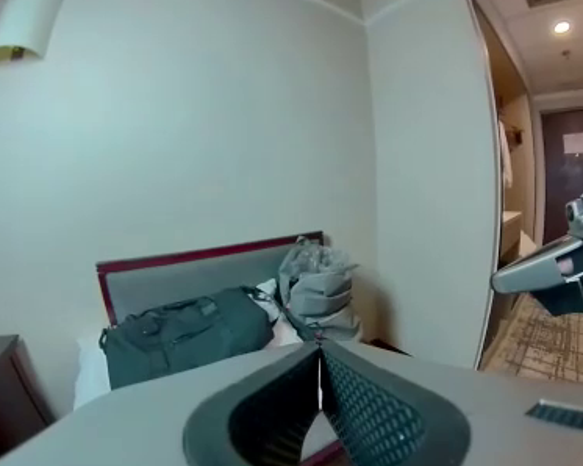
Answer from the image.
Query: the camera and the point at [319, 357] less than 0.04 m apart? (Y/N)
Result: N.
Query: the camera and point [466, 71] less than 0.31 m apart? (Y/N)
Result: N.
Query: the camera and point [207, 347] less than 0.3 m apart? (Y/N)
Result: N.
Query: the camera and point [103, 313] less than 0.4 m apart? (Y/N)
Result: N.
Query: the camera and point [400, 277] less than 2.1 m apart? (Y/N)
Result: Y.
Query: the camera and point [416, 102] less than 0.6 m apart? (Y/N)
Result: N.
